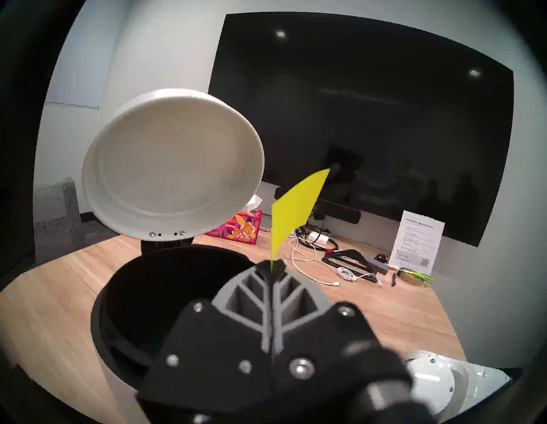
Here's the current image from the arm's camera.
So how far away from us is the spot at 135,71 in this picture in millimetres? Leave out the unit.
1566
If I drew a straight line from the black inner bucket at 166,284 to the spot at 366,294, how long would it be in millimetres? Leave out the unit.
669
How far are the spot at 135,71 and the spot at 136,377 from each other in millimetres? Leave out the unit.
2271
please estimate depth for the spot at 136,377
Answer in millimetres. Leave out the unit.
99
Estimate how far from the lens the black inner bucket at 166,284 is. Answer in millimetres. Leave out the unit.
214
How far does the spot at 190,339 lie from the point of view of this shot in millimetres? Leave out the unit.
63
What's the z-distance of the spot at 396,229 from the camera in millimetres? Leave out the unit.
1104
